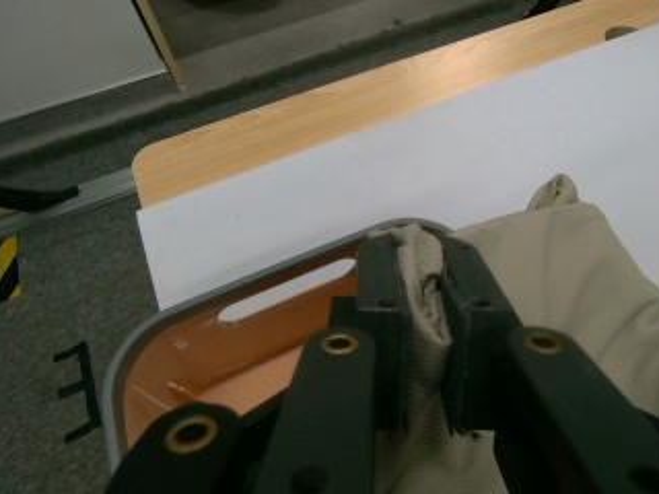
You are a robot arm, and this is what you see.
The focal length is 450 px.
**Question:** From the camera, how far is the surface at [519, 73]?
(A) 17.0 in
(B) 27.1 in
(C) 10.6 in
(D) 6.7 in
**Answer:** (A)

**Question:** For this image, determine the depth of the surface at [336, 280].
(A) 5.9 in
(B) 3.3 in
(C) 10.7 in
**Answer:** (C)

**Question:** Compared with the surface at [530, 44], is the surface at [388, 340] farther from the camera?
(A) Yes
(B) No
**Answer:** (B)

